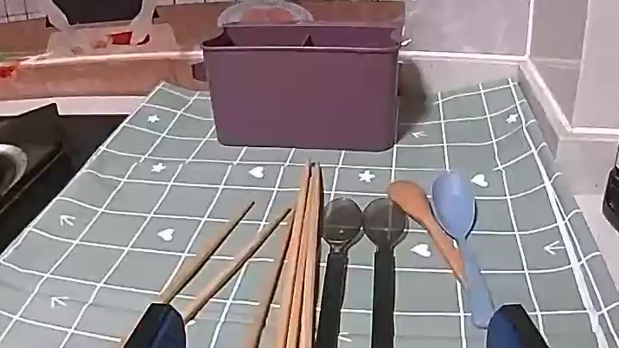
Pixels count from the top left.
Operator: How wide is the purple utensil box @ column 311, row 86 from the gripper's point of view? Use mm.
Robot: Approximately 182 millimetres.
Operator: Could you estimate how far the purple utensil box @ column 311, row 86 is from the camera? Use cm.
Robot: Around 49.1 centimetres.
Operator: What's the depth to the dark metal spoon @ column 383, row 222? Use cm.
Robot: 40.9 centimetres or so.
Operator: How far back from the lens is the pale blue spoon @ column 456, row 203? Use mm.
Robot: Approximately 409 millimetres.
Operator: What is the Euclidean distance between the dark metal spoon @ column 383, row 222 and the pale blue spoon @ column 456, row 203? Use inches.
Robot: I'd say 2.3 inches.
